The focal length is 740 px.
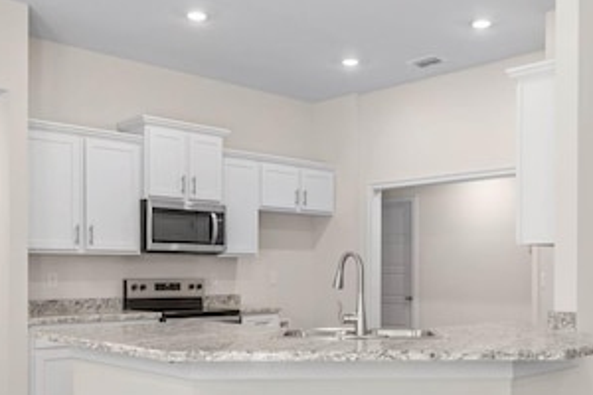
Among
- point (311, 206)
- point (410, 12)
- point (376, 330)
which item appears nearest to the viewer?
point (376, 330)

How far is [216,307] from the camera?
668cm

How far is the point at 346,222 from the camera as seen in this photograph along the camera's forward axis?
7.16m

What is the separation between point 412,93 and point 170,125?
2.19 metres

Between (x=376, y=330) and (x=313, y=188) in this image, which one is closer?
(x=376, y=330)

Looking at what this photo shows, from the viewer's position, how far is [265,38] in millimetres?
5608

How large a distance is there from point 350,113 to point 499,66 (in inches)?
64.4

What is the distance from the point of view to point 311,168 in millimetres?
7095

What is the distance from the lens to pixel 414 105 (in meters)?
6.71

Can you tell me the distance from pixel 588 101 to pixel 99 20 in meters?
3.31

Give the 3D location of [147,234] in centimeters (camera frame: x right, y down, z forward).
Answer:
(-115, 30, 580)

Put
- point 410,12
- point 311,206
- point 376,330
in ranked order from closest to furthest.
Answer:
point 376,330, point 410,12, point 311,206

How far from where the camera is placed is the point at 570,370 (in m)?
3.31

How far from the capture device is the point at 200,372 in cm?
298

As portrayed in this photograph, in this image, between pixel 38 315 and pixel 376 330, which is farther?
pixel 38 315

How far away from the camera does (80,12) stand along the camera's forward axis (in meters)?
5.15

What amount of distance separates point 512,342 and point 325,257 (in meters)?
4.50

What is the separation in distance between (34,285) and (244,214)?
6.16ft

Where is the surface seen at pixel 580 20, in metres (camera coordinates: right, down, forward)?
(1.39, -0.86, 3.61)

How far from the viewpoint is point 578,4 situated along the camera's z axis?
361 centimetres

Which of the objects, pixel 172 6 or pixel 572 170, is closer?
pixel 572 170

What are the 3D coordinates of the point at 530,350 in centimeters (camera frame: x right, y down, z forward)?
(89, 58, 269)

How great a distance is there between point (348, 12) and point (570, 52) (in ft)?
5.88
